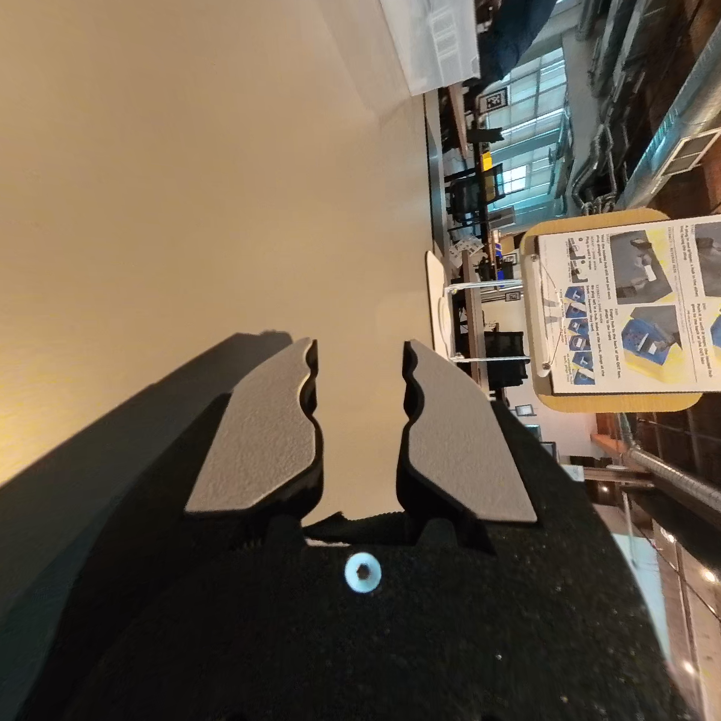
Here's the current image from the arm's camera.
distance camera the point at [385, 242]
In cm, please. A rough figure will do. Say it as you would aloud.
Thirty-three centimetres.

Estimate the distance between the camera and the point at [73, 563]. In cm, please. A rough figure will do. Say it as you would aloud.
Eight centimetres.

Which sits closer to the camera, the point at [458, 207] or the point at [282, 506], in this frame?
The point at [282, 506].

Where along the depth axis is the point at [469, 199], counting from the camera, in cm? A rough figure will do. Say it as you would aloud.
Four hundred seven centimetres.

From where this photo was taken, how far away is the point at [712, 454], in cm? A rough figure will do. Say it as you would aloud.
Three hundred eighty-seven centimetres.

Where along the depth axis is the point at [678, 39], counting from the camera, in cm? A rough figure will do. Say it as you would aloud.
Three hundred seventy centimetres.

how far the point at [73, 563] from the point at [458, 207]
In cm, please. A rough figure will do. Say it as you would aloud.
Four hundred seventy-five centimetres.

